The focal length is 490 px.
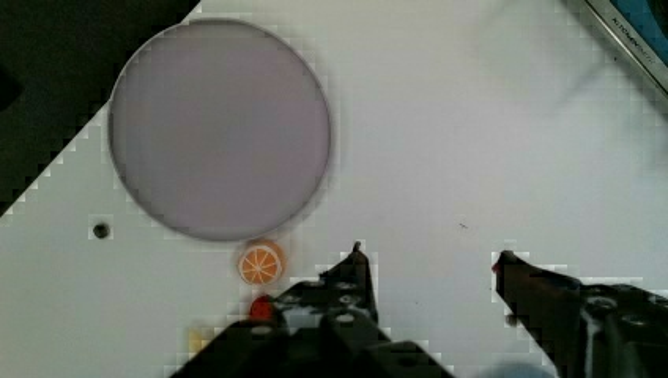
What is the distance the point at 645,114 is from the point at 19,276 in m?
0.72

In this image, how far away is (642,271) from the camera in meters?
0.55

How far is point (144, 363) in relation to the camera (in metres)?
0.52

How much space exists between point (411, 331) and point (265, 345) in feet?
1.54

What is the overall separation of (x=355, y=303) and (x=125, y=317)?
483 millimetres

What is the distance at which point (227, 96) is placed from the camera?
507 millimetres

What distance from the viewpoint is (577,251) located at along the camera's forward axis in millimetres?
545

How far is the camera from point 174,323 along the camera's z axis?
527mm

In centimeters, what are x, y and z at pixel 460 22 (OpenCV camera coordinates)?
(13.5, -18.3, 55.3)

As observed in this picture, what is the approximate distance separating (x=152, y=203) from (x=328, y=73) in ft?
0.77

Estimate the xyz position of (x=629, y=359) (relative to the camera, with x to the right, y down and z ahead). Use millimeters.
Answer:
(58, 36, 99)

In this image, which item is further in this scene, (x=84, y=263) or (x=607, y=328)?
(x=84, y=263)

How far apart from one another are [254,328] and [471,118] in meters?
0.48

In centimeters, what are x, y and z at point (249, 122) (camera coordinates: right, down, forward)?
(-9.6, -6.5, 50.9)

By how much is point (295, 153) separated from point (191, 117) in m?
0.11

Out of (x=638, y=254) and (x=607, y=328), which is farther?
(x=638, y=254)

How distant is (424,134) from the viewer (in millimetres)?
547

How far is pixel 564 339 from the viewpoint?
0.14 m

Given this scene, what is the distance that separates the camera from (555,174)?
54.8 cm

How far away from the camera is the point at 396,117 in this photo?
0.55 meters
